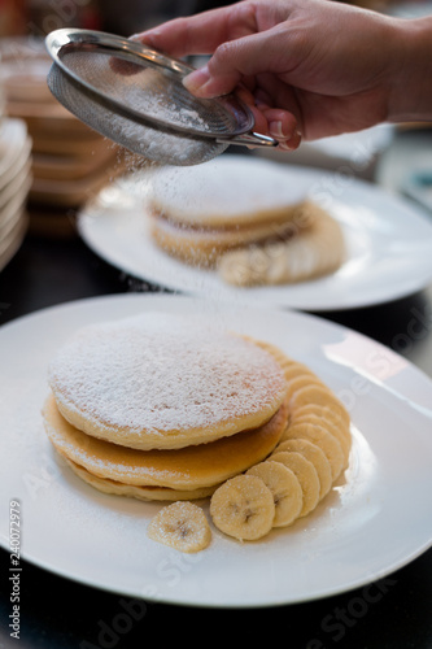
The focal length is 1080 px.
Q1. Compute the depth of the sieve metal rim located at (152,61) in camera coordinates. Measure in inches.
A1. The sieve metal rim located at (152,61) sits about 24.9 in away.

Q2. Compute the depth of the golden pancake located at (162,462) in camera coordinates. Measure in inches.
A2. The golden pancake located at (162,462) sits about 21.3 in away.

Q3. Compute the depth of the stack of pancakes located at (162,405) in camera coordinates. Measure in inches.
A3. The stack of pancakes located at (162,405) sits about 21.5 in away.

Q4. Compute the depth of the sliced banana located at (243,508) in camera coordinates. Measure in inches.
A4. The sliced banana located at (243,508) sits about 20.6 in away.

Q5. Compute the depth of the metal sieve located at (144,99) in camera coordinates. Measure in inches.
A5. The metal sieve located at (144,99) sits about 23.6 in away.

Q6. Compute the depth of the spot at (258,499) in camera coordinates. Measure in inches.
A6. The spot at (258,499) sits about 20.7 in away.

